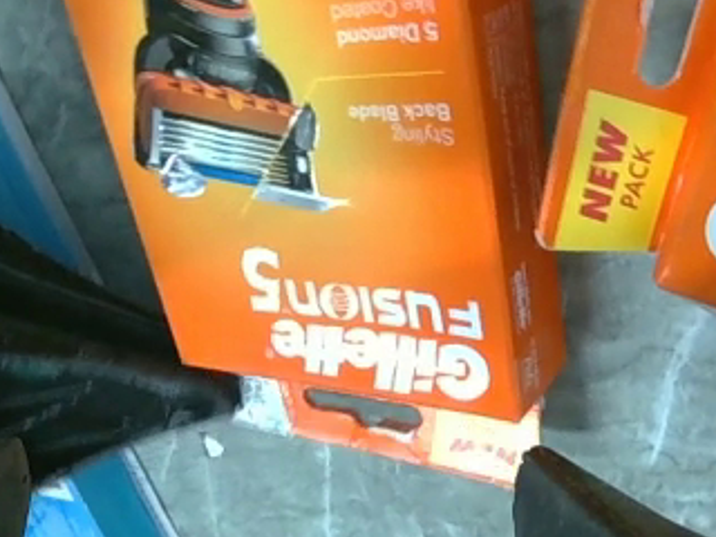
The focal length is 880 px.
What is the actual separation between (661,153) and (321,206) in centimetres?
6.9

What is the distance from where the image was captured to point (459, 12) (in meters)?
0.153

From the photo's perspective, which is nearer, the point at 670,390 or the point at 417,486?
the point at 670,390

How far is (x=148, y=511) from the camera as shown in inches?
13.26

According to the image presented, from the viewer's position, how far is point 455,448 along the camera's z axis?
0.709 ft

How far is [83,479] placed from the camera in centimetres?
32.0

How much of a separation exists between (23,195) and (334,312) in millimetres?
137

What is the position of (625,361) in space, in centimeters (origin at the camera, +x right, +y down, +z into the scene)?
(5.8, 2.1, 19.6)

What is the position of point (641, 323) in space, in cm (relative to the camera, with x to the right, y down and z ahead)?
(5.9, 1.2, 19.0)

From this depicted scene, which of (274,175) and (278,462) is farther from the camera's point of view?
(278,462)

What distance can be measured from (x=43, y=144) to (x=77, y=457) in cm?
9.7

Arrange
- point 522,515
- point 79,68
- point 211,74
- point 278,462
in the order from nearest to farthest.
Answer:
point 522,515, point 211,74, point 79,68, point 278,462

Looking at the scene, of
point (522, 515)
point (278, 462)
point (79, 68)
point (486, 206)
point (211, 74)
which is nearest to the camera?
point (522, 515)

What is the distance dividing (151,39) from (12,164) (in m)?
0.108

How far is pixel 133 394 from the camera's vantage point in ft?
0.786

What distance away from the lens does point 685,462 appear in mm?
199

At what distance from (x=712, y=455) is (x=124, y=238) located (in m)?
0.175

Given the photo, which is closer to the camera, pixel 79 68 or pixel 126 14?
pixel 126 14

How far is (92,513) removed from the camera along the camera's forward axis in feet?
1.056

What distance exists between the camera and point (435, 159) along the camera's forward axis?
0.554 feet

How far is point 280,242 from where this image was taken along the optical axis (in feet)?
0.658

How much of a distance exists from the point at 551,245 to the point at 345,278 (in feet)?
0.165

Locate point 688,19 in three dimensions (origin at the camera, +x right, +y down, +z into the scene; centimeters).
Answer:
(5.2, -3.9, 14.7)
